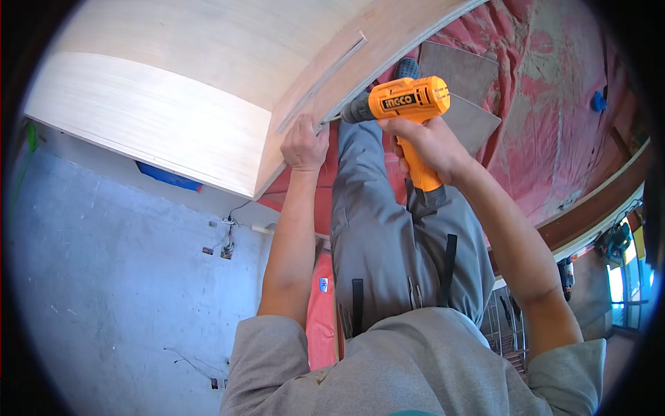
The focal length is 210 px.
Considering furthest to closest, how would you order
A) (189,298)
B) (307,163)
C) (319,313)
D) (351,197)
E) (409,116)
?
1. (319,313)
2. (189,298)
3. (351,197)
4. (307,163)
5. (409,116)

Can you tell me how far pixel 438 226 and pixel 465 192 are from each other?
242mm

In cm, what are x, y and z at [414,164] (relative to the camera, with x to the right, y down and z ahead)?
(12.1, -7.6, 29.8)

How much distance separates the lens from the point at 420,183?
303 millimetres

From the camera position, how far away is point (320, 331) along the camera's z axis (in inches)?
74.41

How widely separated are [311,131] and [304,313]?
35.1 cm

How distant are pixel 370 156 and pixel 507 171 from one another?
1376 millimetres

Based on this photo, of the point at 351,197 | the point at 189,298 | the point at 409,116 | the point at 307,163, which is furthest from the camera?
the point at 189,298

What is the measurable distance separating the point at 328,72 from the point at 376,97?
254mm

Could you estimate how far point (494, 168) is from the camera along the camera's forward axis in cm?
118.5

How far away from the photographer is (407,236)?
486mm

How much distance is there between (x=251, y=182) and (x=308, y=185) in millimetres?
292

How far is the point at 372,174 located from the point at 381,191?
0.084 m

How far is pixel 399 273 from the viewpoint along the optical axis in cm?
45.7

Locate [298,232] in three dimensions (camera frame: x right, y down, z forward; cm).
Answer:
(-6.9, 3.4, 41.5)

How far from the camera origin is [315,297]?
2026 millimetres

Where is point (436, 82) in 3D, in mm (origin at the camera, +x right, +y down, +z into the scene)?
(126, -162, 202)

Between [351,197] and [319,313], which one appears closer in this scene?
[351,197]

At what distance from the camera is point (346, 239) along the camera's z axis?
20.80 inches

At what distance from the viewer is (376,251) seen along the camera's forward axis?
0.479 m

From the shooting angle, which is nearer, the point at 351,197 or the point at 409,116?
the point at 409,116

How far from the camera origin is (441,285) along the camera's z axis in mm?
422

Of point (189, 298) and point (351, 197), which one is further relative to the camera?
point (189, 298)
